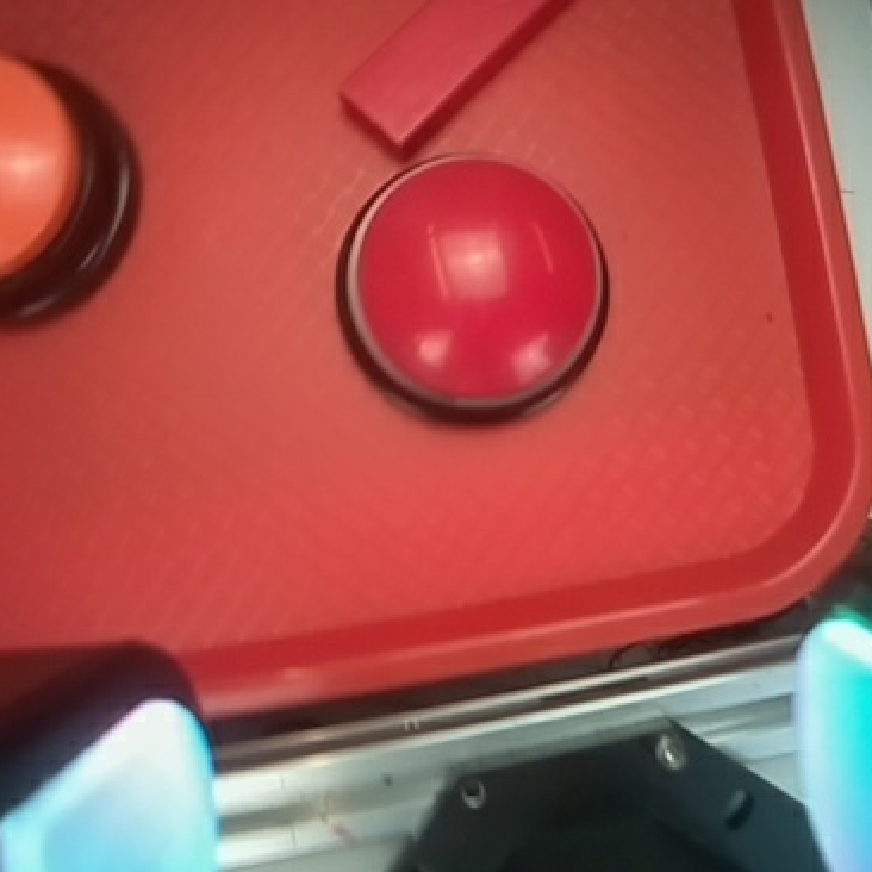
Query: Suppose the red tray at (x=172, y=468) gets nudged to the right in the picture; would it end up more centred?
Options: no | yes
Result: yes
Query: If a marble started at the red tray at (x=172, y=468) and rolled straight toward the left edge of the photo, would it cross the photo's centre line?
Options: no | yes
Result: no
